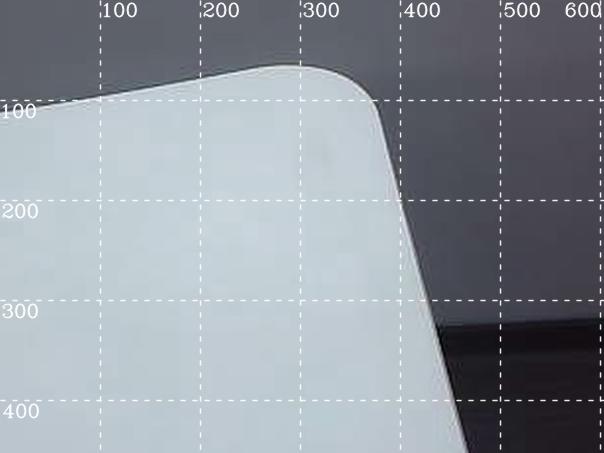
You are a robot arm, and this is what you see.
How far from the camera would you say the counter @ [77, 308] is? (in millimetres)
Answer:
363
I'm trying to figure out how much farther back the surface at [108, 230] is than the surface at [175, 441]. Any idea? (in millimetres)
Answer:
78
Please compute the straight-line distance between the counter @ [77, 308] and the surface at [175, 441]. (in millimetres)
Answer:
78
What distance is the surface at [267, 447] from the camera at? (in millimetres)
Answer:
317
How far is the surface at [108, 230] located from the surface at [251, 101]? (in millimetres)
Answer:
111
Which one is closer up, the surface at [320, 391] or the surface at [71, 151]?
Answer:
surface at [320, 391]
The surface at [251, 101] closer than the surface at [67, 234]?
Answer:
nope
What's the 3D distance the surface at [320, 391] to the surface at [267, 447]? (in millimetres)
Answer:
31
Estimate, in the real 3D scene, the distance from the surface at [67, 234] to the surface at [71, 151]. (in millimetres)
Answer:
58
